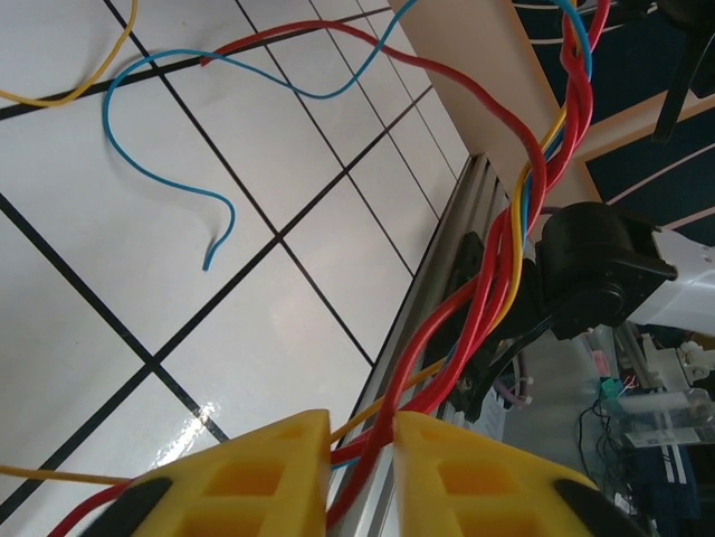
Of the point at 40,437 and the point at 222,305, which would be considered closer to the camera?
the point at 40,437

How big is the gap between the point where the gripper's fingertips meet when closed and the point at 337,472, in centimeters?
14.5

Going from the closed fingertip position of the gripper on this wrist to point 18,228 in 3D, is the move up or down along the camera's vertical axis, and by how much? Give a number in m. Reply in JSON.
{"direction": "up", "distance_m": 0.048}

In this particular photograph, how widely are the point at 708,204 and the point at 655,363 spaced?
748 millimetres

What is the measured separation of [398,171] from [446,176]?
11.1cm

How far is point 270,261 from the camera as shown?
0.233 meters

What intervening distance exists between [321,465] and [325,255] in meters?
0.204

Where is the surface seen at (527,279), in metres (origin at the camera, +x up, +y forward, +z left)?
(-0.006, 0.342, -0.134)

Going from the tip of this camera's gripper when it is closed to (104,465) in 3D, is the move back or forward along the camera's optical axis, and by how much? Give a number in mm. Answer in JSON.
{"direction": "forward", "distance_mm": 50}

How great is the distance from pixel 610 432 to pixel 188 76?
0.730m

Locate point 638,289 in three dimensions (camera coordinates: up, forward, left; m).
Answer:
(-0.012, 0.300, -0.194)

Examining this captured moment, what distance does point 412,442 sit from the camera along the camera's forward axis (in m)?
0.076

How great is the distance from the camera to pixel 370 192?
0.338 meters

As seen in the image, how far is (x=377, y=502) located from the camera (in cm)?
23.6

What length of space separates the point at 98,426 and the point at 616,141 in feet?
2.095

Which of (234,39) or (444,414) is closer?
(234,39)

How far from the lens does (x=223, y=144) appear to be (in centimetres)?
23.3

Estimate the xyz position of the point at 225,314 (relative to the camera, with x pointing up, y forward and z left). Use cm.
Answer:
(-2.0, 20.0, 5.9)

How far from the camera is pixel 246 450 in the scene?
73mm

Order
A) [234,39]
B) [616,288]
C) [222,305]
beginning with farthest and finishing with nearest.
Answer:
[616,288] → [234,39] → [222,305]

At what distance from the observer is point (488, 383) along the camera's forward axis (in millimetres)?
336

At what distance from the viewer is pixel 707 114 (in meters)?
0.522

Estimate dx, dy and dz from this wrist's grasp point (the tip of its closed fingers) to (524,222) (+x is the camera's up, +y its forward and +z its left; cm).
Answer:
(4.5, 0.2, -3.5)

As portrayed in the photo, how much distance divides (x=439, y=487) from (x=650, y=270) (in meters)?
0.294

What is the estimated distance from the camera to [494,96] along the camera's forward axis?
586 mm

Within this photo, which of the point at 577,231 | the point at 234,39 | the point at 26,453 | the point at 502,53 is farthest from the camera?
the point at 502,53

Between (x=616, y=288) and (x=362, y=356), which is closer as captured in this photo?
(x=362, y=356)
